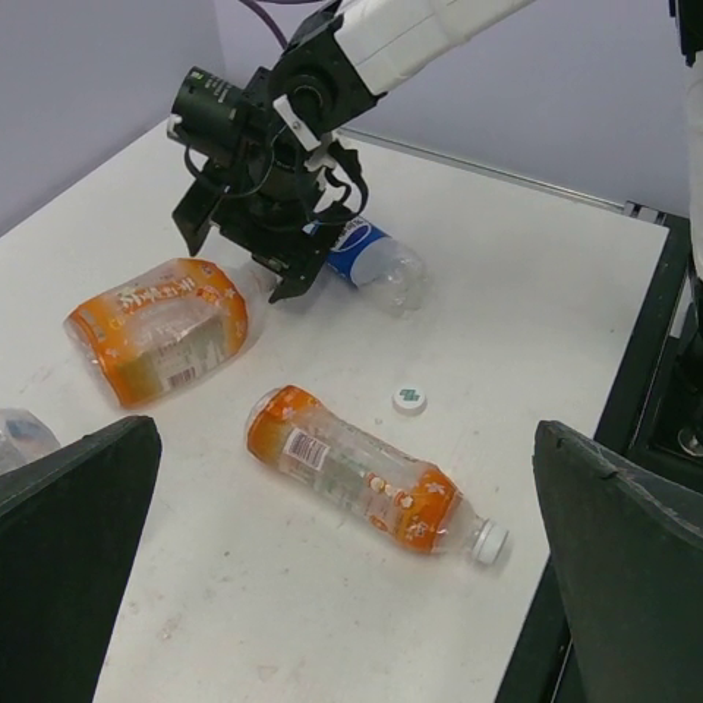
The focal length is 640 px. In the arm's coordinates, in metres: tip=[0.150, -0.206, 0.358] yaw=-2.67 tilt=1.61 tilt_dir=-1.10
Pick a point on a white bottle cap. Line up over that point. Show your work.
White bottle cap: at (409, 402)
Going straight down, the gripper lands: below the image
Gap right in the image ≈ 0.045 m
Gap up in the image ≈ 0.270 m
Image right, in the arm's axes = (cos(yaw), sin(yaw)) = (cos(-2.67), sin(-2.67)) = (-0.891, -0.454)
Image up, in the arm's axes = (-sin(yaw), cos(yaw)) = (0.454, -0.891)
Move = gap right × image right + gap up × image up = 0.045 × (-0.891, -0.454) + 0.270 × (0.454, -0.891) = (0.082, -0.261) m
Target = tip + move = (0.150, -0.206) + (0.082, -0.261) = (0.232, -0.467) m
Length of the move = √(0.082² + (-0.261)²) = 0.274 m
Lined up before moving (within 0.02 m)? 0.274 ≥ 0.02, so no
